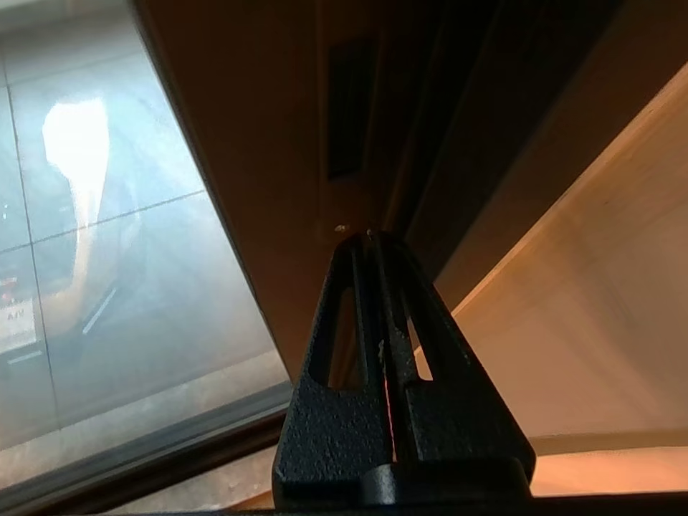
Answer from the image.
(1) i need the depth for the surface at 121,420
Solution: Looks like 119.0 centimetres.
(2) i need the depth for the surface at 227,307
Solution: Looks like 135.7 centimetres.
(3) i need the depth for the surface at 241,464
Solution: Looks like 120.3 centimetres.
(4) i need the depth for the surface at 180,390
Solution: Looks like 123.2 centimetres.
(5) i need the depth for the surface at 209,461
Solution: Looks like 116.7 centimetres.
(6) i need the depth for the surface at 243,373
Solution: Looks like 128.6 centimetres.
